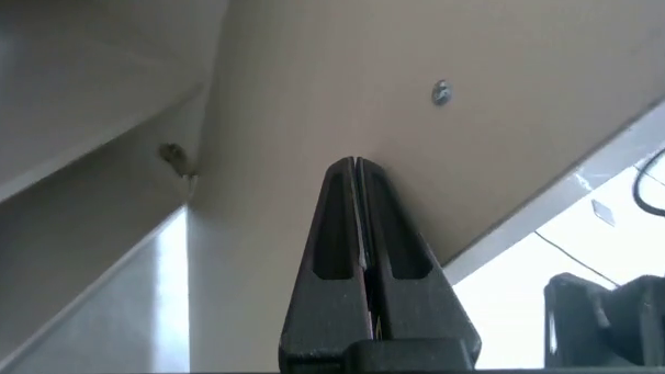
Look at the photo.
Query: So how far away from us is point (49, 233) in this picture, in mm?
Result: 502 millimetres
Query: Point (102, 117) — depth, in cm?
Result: 34.7 centimetres
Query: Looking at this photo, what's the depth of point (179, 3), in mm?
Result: 402 millimetres
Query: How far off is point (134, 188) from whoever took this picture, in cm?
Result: 59.6 centimetres
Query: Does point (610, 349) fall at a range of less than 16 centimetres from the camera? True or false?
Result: False
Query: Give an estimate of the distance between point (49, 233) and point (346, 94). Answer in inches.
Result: 20.9 inches
